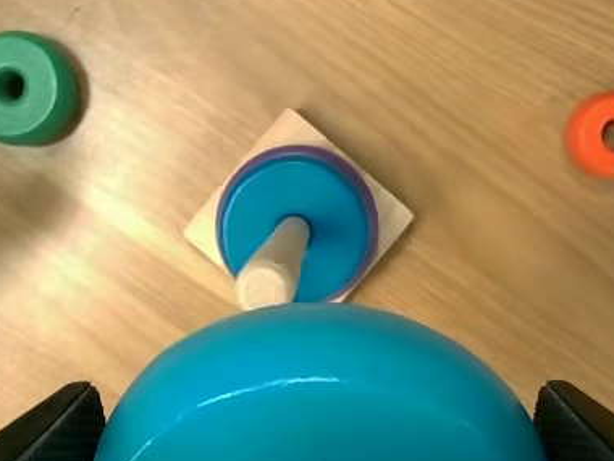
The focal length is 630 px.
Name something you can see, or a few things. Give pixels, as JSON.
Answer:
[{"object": "light blue ring", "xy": [322, 421]}]

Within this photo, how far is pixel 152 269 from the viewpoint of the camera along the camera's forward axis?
13.40 inches

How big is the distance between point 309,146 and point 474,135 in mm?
91

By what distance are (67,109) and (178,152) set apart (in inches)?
2.38

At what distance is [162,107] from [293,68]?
0.237ft

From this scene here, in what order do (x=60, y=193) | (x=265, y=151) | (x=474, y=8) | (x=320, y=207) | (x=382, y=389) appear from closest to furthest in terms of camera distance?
(x=382, y=389), (x=320, y=207), (x=265, y=151), (x=474, y=8), (x=60, y=193)

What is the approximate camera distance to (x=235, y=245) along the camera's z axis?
0.913ft

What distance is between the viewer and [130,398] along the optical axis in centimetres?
8.2

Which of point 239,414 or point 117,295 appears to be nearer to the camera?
point 239,414

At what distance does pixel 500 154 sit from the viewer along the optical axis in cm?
32.6

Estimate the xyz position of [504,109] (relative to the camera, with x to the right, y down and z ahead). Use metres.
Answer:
(0.103, -0.063, 0.323)

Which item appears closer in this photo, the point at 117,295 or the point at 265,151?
the point at 265,151

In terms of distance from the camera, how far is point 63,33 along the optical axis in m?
0.327

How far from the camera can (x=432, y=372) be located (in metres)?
0.076

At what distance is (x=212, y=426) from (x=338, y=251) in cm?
20.1

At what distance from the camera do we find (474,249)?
1.090 ft

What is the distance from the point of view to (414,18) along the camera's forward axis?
0.319m

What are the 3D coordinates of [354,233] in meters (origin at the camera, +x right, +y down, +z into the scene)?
(0.021, 0.001, 0.272)
